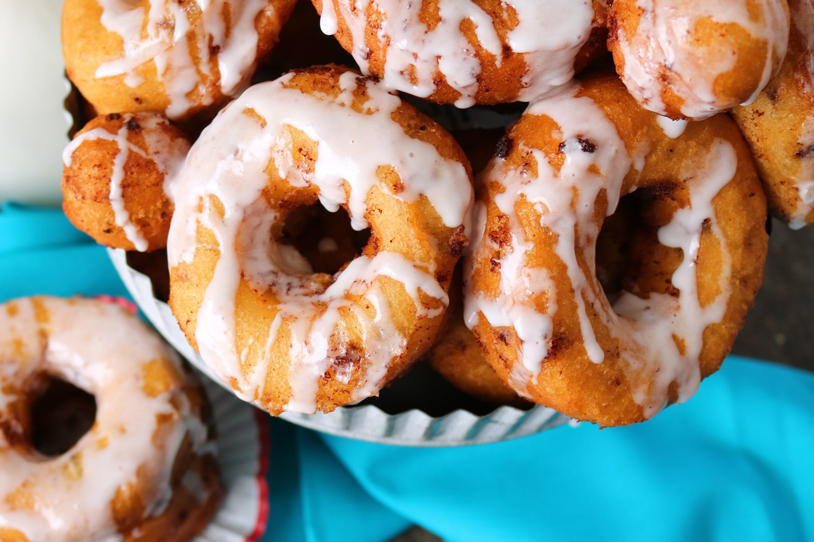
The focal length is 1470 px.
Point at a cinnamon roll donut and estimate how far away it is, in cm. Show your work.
Location: (651, 267)
Opposite edges: (580, 419), (643, 109)
Apparent size = sqrt((643 - 580)**2 + (419 - 109)**2) = 316 px
True size ~ 6.7 cm
Depth = focal length * true size / apparent size = 1470 * 6.7 / 316 = 31.2 cm
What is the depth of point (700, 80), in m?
0.288
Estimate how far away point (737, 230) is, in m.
0.319
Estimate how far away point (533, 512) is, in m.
0.415
